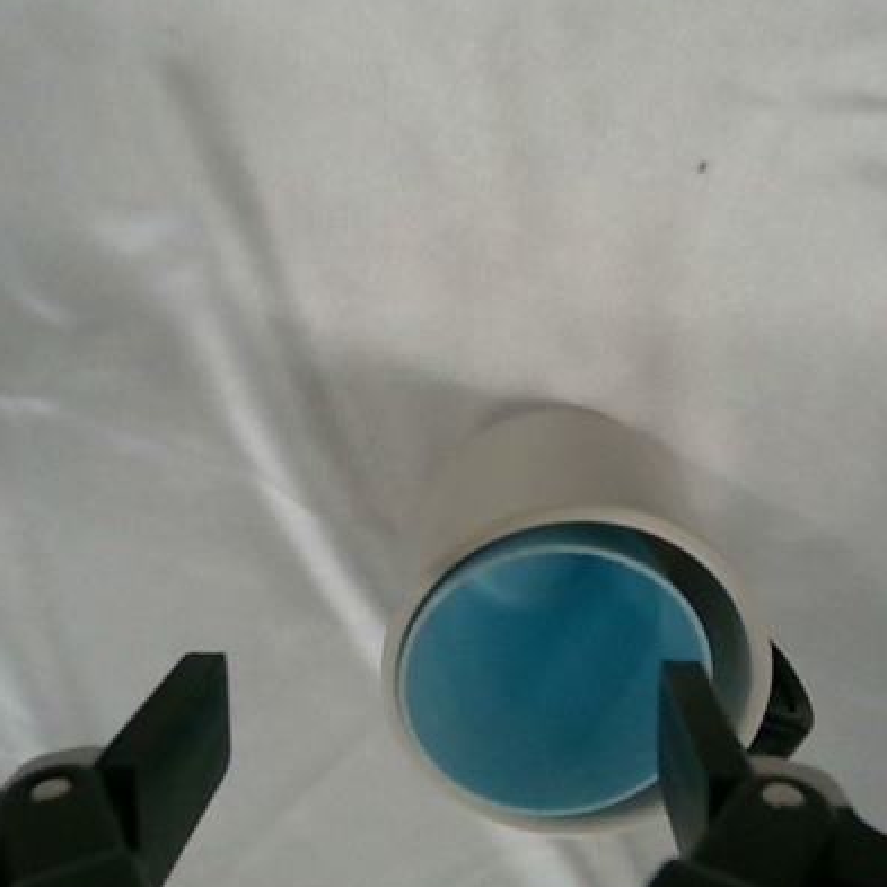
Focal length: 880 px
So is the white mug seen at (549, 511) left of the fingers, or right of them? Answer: right
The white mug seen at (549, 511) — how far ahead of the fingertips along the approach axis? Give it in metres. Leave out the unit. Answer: 0.038
